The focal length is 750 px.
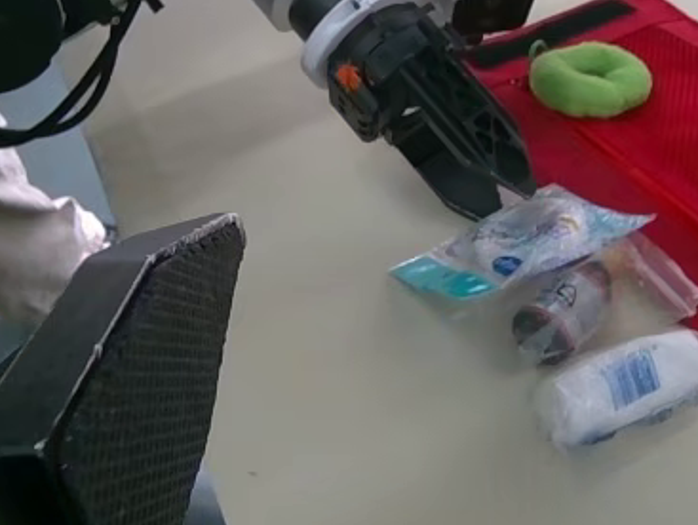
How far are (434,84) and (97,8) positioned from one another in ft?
0.534

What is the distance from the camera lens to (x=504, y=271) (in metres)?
0.309

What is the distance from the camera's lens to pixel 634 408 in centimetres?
27.6

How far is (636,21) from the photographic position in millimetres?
449

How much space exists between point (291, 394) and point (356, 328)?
41 mm

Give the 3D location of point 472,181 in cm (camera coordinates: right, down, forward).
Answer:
(6.0, -4.0, 35.6)

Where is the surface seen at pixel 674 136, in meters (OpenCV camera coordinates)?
(0.171, -0.066, 0.374)

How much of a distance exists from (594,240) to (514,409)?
7.8 cm

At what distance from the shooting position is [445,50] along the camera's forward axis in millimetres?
319

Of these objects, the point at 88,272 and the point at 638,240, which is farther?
the point at 638,240

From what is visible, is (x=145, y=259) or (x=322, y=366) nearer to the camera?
(x=145, y=259)

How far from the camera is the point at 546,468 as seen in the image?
277 millimetres

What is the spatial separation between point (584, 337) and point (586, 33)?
0.233m

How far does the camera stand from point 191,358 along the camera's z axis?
85mm

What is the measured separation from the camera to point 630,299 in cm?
31.6

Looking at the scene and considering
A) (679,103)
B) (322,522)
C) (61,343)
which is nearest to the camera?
(61,343)

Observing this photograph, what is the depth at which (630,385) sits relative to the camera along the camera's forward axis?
10.94 inches

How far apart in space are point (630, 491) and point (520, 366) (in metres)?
0.064

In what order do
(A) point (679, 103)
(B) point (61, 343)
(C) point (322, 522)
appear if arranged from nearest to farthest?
(B) point (61, 343) < (C) point (322, 522) < (A) point (679, 103)

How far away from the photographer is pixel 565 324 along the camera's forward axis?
11.67 inches

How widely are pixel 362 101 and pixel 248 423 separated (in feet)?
0.477

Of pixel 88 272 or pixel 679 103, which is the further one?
pixel 679 103

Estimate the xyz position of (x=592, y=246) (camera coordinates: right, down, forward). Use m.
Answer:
(0.103, -0.007, 0.308)
